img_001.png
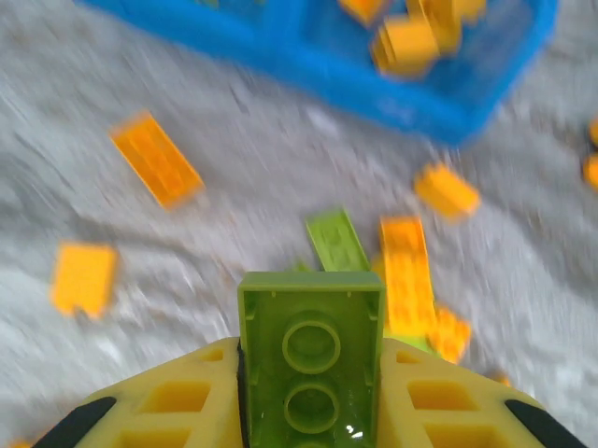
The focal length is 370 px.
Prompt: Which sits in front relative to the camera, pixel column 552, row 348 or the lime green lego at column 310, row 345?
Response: The nearer one is the lime green lego at column 310, row 345.

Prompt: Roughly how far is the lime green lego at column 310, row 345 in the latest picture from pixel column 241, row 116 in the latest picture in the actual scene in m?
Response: About 0.239 m.

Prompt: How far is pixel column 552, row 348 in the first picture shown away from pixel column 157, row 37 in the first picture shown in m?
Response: About 0.382 m.

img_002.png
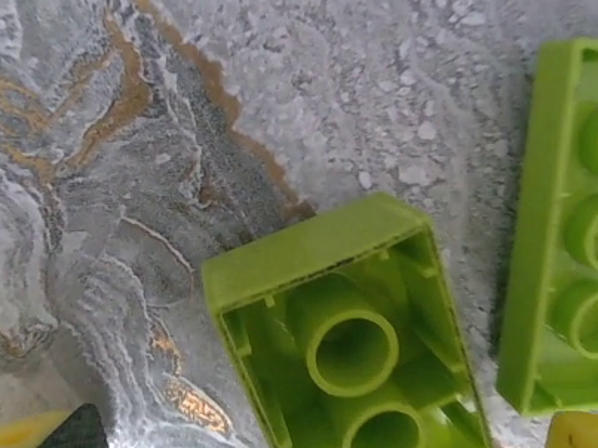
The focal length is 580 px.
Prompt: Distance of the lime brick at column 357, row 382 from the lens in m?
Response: 0.084 m or so.

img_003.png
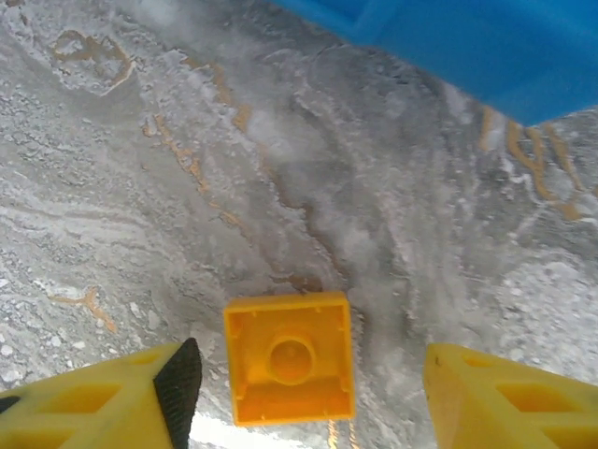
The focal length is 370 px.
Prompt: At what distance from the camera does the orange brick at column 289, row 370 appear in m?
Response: Around 0.095 m.

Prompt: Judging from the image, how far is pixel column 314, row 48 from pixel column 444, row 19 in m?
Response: Best guess: 0.047 m.

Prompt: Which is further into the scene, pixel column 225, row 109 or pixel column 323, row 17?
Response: My answer is pixel column 225, row 109.

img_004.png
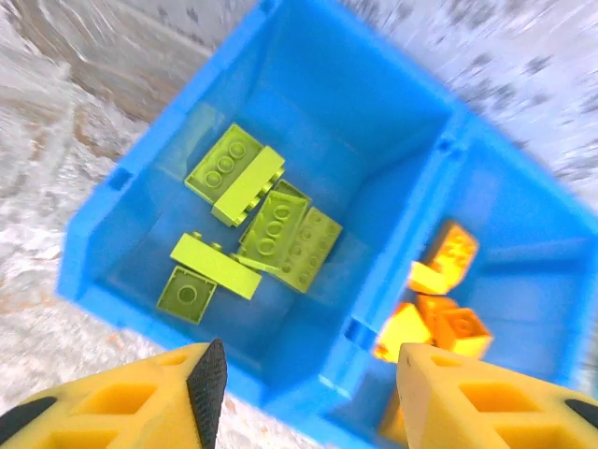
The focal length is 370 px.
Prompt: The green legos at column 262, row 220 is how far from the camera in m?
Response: 0.283 m from the camera.

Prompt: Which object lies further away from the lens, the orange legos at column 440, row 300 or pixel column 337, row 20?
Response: I think the orange legos at column 440, row 300.

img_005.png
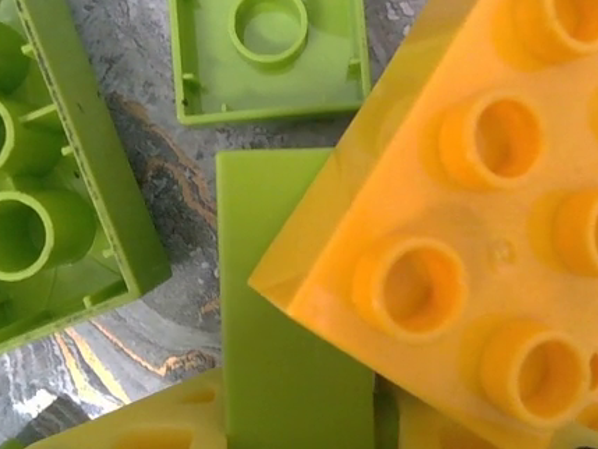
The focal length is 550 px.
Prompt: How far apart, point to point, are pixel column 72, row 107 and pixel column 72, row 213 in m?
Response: 0.018 m or so.

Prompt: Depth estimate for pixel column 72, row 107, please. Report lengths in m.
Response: That's 0.083 m.

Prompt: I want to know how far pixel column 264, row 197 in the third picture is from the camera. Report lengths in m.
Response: Roughly 0.104 m.

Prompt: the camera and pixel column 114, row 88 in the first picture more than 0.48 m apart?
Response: Nope

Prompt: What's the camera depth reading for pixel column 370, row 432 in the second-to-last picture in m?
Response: Close to 0.268 m.

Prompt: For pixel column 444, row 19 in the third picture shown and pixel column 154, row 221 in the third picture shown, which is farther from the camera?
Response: Pixel column 154, row 221 in the third picture shown is more distant.

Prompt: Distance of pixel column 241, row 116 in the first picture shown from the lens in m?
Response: Pixel column 241, row 116 in the first picture shown sits about 0.287 m away.

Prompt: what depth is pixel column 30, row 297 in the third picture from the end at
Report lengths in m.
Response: Roughly 0.105 m.

